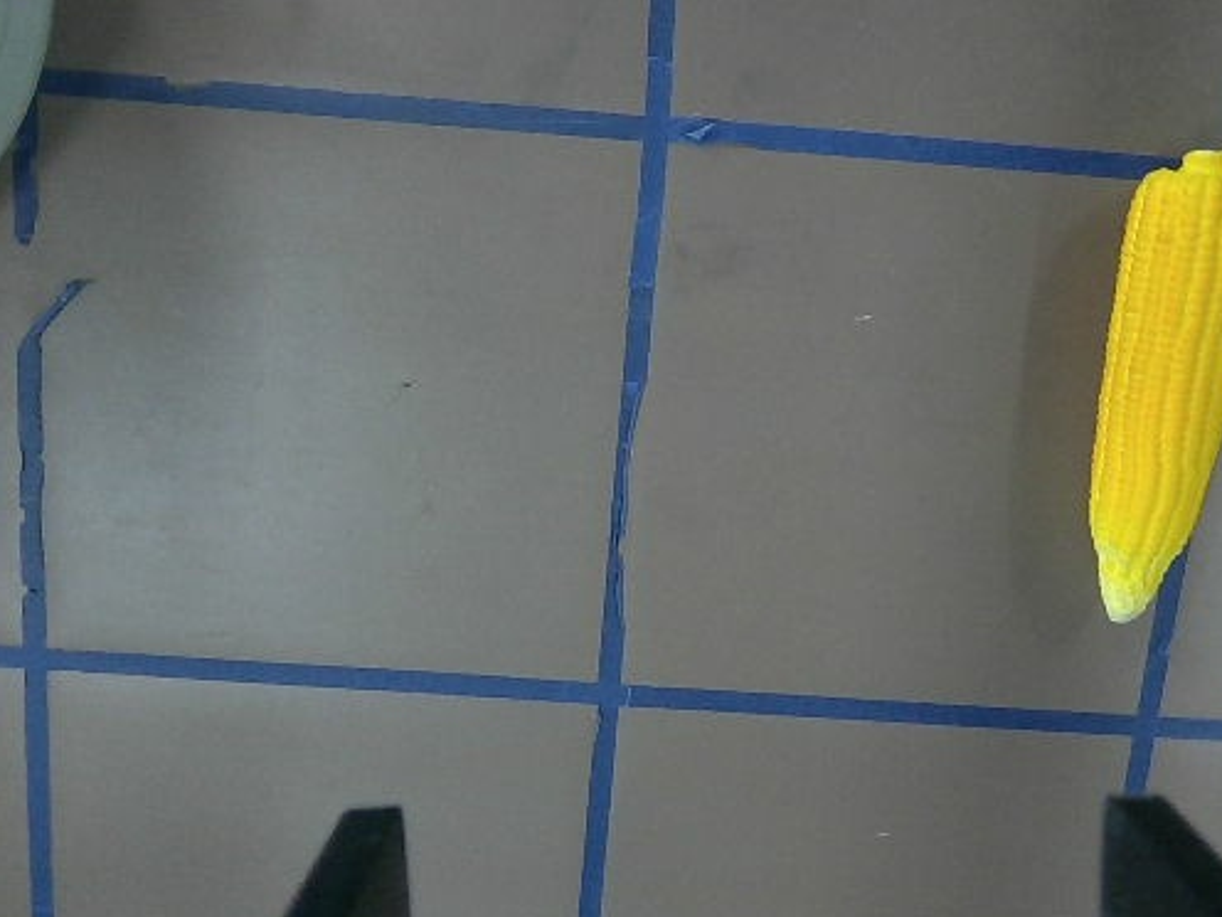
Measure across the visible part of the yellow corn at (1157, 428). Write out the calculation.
Actual size: about 18.8 cm
Edges: (1119, 620), (1213, 151)
Size in pixels = sqrt((1213 - 1119)^2 + (620 - 151)^2) = 478 px
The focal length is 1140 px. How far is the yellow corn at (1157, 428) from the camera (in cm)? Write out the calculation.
Distance = focal length * actual size / size in pixels = 1140 * 18.8 / 478 = 44.8 cm
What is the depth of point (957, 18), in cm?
44.4
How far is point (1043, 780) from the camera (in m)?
0.51
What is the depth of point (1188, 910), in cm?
12.2
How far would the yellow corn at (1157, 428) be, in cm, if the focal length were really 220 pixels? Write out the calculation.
Distance = focal length * actual size / size in pixels = 220 * 18.8 / 478 = 8.7 cm
